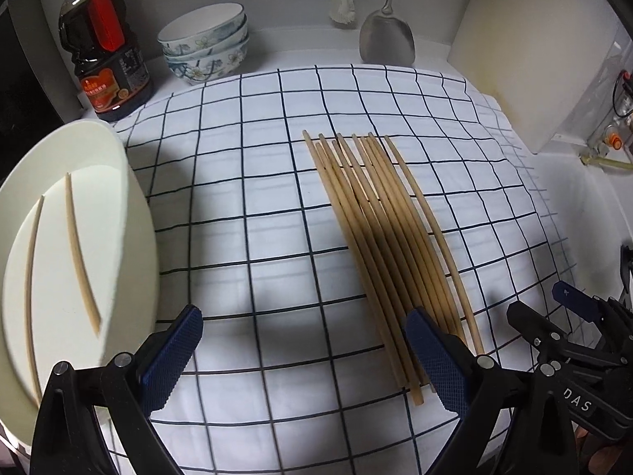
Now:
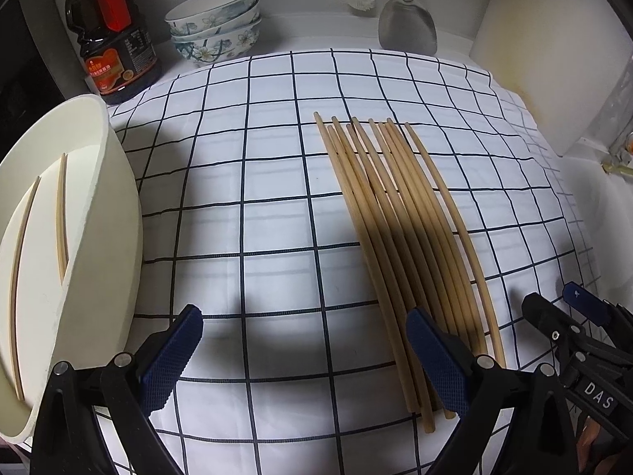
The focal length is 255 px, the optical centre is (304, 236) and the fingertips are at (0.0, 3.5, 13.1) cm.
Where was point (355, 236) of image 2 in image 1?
[344, 241]
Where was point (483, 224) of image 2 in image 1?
[457, 224]
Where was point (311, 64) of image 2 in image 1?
[298, 81]
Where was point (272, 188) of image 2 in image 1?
[270, 202]
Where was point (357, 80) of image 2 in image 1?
[340, 96]
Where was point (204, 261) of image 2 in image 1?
[215, 269]
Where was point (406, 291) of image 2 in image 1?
[389, 285]
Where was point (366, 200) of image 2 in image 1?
[351, 210]
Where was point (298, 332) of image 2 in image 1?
[300, 325]
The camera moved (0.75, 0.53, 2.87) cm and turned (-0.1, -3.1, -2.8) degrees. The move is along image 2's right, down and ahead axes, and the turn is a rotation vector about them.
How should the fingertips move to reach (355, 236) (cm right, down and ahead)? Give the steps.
Same point in image 1: (344, 241)
Lens distortion: small
Without the rotation = (344, 241) rotated by (0.1, 3.1, 2.8) degrees = (358, 243)
Disparity in y = 243 - 236 = 7 px, too small to triangulate
Depth by eye ~ 16.4 cm
Right of the camera = (x - centre x) * depth / focal length = (355 - 304) * 16.4 / 255 = 3.3 cm
Down from the camera = (y - centre y) * depth / focal length = (236 - 236) * 16.4 / 255 = 0.0 cm
Offset = (right, down, depth) - fingertips = (3.3, 0.0, 16.4) - (0.0, 3.5, 13.1) = (3.3, -3.5, 3.3) cm
Between the fingers? no
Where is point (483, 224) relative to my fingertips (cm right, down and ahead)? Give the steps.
Same point in image 1: (457, 224)
Lens distortion: too large to triangulate
Depth by eye ~ 17.0 cm
Right of the camera ~ 14.6 cm
Down from the camera ~ -0.9 cm
Offset = (right, down, depth) - fingertips = (14.6, -0.9, 17.0) - (0.0, 3.5, 13.1) = (14.6, -4.4, 3.9) cm
Between the fingers? no
